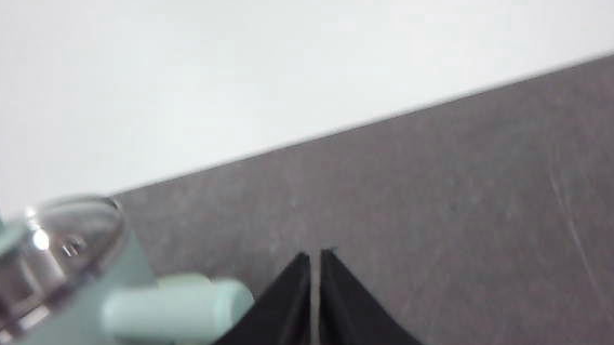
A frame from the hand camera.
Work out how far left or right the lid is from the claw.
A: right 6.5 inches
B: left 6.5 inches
B

